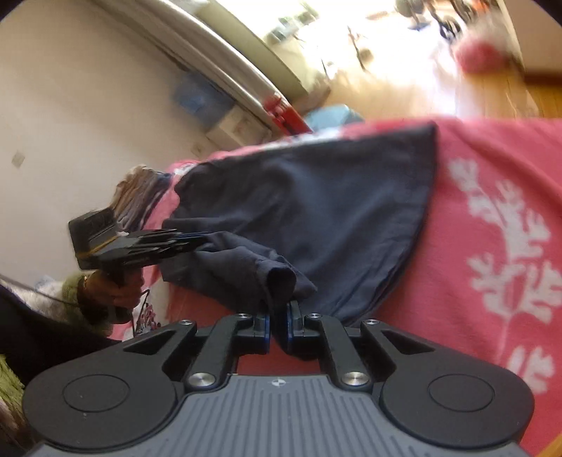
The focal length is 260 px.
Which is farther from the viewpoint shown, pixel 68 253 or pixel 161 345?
pixel 68 253

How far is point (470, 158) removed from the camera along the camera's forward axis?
16.1 cm

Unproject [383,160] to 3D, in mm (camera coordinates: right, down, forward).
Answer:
(94, -75, 216)

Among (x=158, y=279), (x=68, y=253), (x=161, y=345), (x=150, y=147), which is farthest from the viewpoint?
(x=150, y=147)

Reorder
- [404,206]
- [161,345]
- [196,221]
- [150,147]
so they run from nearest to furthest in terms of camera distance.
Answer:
[161,345]
[404,206]
[196,221]
[150,147]

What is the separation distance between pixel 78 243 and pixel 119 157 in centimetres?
139.8

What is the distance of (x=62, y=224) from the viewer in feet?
3.838

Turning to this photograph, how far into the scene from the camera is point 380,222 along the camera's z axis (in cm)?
19.3

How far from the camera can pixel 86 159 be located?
120.9 centimetres

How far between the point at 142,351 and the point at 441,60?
1.600 meters

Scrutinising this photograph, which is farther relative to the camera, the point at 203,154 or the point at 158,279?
the point at 203,154

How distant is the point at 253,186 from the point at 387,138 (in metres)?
0.188

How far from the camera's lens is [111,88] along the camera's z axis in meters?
1.184

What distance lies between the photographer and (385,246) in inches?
7.11

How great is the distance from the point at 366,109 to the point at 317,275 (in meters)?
1.239

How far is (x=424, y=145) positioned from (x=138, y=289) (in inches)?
15.41

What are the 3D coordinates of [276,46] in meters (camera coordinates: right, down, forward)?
(-0.019, -1.353, 1.446)

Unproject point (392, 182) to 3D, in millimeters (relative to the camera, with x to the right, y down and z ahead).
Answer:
(95, -50, 201)

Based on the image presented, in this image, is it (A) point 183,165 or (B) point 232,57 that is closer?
(A) point 183,165

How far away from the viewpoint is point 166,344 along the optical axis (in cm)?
7.1

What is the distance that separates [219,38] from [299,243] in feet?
5.068

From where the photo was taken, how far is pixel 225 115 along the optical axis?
59.75 inches

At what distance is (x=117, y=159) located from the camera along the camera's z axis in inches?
52.66
